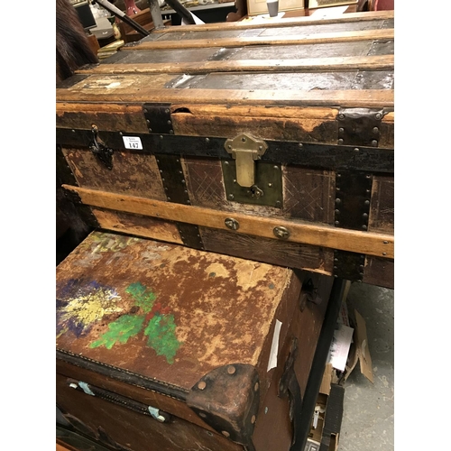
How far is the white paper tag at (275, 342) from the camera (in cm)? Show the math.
Endpoints: (278, 319), (269, 371)
Real size ≈ 15.2 cm
Size in the image = √((278 - 269)² + (371 - 319)²) = 53 px
Focal length ≈ 360 px
Depth = focal length · real size / size in the image = 360 · 15.2 / 53 = 103.2 cm
